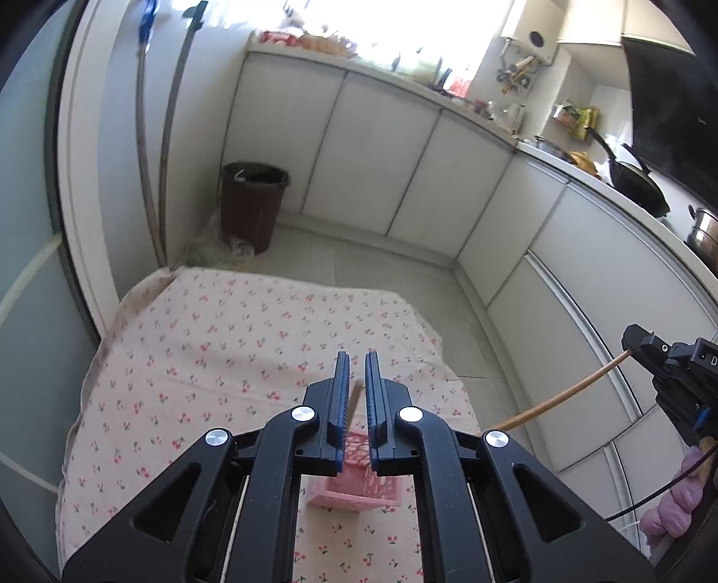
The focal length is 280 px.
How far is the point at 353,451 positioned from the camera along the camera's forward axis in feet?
0.903

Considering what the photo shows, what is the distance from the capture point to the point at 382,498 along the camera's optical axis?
0.220m

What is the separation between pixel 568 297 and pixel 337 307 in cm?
70.9

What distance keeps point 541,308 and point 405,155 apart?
774mm

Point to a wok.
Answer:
(637, 180)

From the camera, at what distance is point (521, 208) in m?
0.938

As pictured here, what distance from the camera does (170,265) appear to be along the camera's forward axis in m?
0.734

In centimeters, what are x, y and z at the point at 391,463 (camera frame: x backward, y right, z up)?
(-6.8, 0.9, -4.8)

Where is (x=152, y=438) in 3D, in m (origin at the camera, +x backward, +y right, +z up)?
(-0.229, -0.248, -0.175)

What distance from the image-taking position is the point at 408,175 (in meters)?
1.069

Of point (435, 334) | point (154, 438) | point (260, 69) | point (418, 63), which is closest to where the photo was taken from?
point (154, 438)

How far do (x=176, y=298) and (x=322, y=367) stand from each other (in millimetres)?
278

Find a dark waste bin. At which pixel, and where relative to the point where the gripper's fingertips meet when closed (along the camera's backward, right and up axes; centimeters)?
(254,204), offset (-69.0, -33.9, 32.0)

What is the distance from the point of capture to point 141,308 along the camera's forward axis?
36.8 centimetres

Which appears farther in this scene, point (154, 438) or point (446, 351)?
point (446, 351)

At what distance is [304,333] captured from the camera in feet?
1.444

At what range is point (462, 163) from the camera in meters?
1.036

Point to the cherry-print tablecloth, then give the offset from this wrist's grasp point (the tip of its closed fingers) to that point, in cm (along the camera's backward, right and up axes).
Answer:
(234, 354), offset (-23.4, -18.0, -5.5)

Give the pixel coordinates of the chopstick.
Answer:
[565, 395]

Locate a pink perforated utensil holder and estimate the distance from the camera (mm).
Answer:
(357, 482), 281 mm

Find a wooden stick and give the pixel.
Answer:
(355,402)

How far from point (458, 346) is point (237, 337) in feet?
2.689
